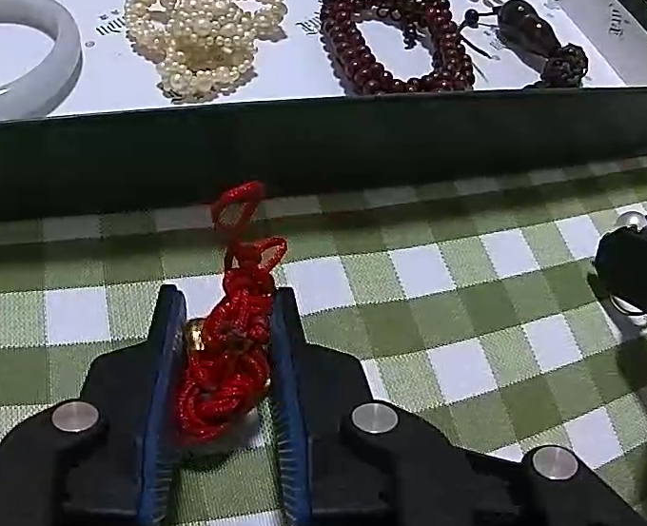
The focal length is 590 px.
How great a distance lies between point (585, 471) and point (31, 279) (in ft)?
0.395

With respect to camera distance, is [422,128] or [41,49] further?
[41,49]

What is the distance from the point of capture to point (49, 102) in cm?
15.2

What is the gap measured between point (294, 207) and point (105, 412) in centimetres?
8.4

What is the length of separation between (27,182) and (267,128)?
0.057 metres

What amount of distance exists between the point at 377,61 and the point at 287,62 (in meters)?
0.030

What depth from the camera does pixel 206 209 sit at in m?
0.148

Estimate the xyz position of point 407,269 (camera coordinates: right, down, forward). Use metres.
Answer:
(0.022, 0.002, 0.150)

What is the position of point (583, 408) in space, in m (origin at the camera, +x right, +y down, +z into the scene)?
(0.067, 0.039, 0.137)

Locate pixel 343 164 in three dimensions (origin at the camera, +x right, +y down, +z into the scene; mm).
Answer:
(5, -25, 148)

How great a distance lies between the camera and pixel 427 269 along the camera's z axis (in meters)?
0.151

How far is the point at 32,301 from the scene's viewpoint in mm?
123

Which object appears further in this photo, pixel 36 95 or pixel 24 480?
pixel 36 95

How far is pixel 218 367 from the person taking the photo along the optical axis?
10.9cm

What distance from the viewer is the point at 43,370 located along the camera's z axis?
116 mm

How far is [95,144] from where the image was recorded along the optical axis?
0.382ft

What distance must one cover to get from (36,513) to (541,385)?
0.386 ft

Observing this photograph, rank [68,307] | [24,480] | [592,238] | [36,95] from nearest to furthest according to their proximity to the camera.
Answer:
1. [24,480]
2. [68,307]
3. [36,95]
4. [592,238]

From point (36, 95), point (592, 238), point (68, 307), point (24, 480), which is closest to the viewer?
point (24, 480)

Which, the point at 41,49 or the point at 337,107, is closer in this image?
the point at 337,107

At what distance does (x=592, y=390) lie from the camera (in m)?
0.140

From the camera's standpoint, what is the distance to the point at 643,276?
13.9 centimetres
